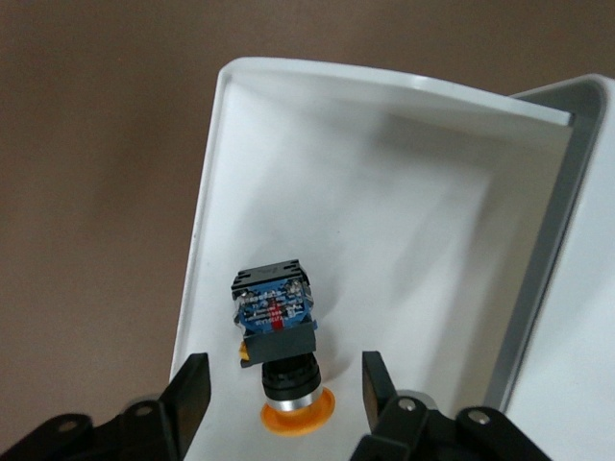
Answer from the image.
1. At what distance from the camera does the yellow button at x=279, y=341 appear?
~6.9 inches
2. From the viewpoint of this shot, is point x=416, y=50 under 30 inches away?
yes
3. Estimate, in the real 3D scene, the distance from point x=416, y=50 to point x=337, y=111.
~10.6 inches
